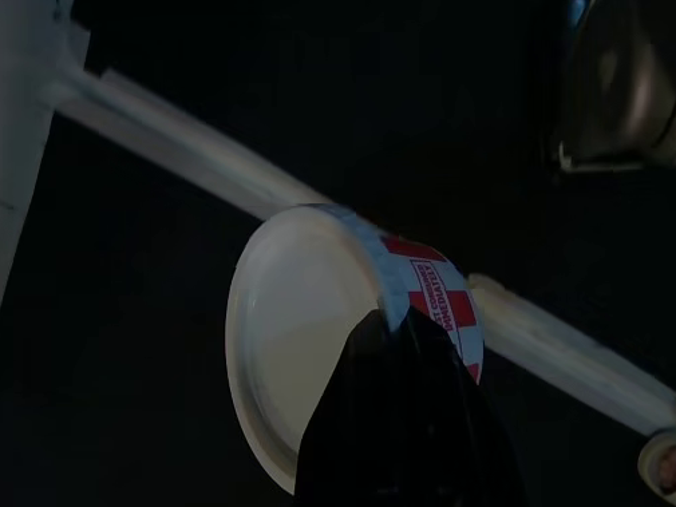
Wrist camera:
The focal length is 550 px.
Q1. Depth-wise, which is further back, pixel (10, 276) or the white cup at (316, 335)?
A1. pixel (10, 276)

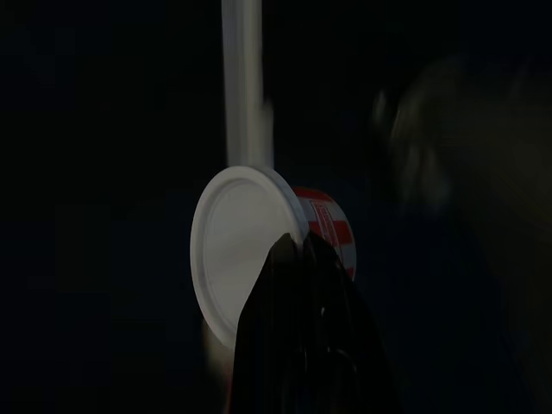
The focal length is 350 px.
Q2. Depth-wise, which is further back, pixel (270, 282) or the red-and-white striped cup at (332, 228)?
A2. the red-and-white striped cup at (332, 228)

